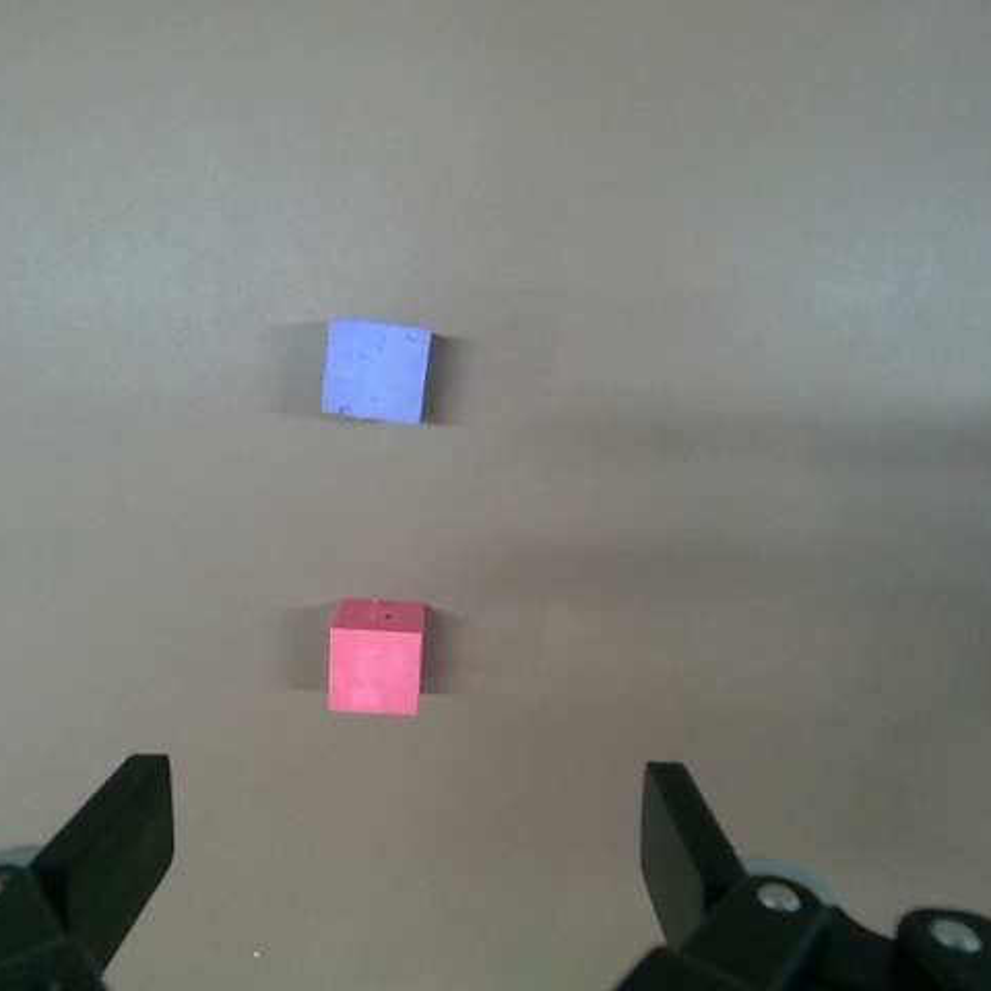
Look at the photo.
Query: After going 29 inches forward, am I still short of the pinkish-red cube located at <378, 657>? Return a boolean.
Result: False
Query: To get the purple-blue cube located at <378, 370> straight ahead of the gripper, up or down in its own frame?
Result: up
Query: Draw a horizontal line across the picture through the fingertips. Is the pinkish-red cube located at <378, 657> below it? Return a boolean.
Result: False
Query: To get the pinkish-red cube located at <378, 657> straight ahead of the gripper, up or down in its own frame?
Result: down
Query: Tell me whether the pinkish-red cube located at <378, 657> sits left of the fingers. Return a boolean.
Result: True
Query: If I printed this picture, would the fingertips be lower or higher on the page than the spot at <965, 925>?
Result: Higher
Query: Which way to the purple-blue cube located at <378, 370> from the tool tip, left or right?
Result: left
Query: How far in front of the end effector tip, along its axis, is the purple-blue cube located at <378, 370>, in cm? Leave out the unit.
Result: 33.8
